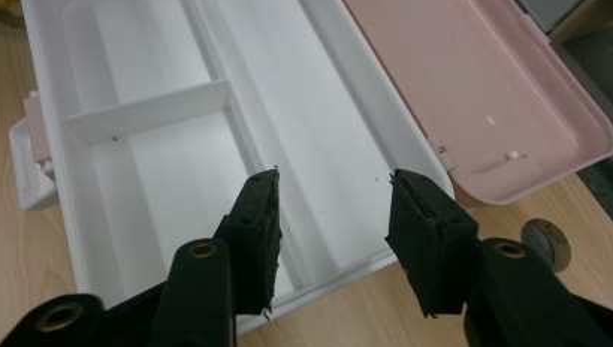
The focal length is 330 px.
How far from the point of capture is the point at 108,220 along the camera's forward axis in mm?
147

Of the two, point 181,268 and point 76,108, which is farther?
point 76,108

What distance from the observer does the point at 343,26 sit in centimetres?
18.7

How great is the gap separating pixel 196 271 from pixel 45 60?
0.486 feet

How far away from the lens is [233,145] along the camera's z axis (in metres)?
0.17

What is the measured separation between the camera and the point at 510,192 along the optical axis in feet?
0.61

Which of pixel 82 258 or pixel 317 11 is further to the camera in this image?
pixel 317 11

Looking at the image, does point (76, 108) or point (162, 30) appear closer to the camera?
point (76, 108)

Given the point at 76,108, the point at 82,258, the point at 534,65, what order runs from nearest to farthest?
the point at 82,258
the point at 76,108
the point at 534,65

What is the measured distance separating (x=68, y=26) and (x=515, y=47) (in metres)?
0.30

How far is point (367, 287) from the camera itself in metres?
0.25

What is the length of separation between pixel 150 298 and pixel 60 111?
11.9 centimetres

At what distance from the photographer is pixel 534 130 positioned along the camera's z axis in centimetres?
22.7

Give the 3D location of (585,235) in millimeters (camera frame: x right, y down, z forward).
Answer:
(263, 59, 302)

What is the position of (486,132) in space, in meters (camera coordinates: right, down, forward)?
(0.122, -0.028, 0.218)

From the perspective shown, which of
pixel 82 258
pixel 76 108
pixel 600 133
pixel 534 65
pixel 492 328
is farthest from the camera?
pixel 534 65

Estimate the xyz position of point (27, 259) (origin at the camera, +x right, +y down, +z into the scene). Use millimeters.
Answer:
(-195, 60, 227)

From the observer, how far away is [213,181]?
0.16m

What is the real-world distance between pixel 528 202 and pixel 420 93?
181 millimetres

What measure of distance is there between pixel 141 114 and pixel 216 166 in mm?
43

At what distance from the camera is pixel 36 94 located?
14.2 centimetres

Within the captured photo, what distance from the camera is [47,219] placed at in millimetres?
238

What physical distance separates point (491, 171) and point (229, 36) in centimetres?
17.6
